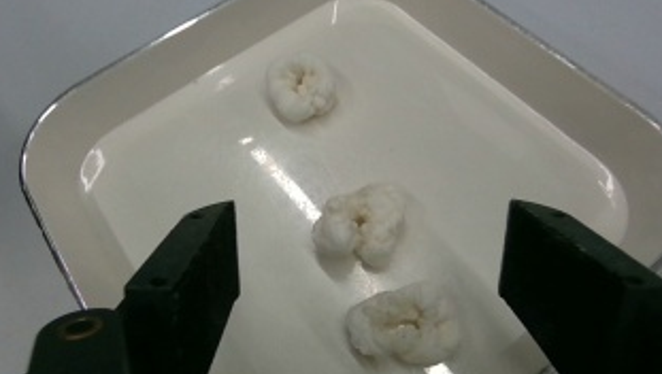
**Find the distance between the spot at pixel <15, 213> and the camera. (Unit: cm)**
14.7 centimeters.

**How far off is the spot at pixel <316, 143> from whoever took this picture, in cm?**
14.9 centimeters.

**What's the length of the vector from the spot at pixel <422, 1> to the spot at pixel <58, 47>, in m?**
0.143 meters.

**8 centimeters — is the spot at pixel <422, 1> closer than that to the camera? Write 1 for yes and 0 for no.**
0

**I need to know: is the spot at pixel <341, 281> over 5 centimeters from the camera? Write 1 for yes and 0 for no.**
1

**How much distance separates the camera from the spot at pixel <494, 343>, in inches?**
4.5 inches.

